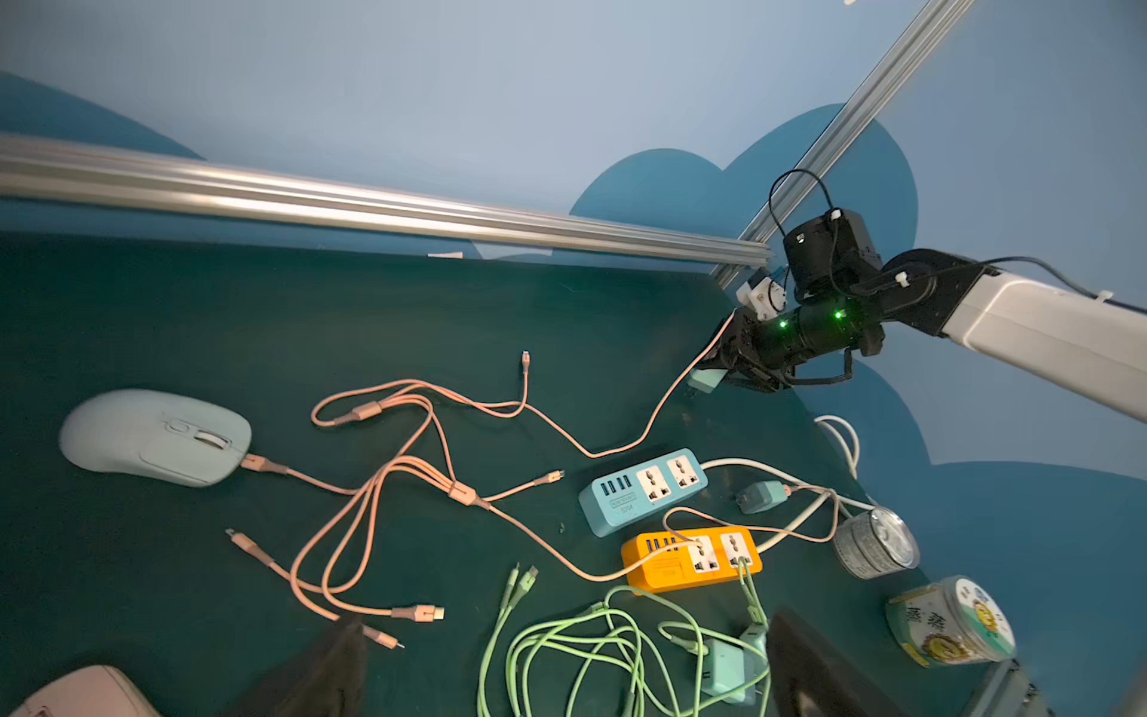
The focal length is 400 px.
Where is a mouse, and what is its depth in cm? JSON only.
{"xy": [153, 434], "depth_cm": 27.8}
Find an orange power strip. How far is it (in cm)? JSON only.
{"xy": [690, 566], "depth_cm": 39.7}
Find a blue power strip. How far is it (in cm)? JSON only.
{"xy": [655, 484], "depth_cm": 43.2}
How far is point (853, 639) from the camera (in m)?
0.473
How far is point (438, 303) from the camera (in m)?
0.479
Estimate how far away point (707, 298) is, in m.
0.744
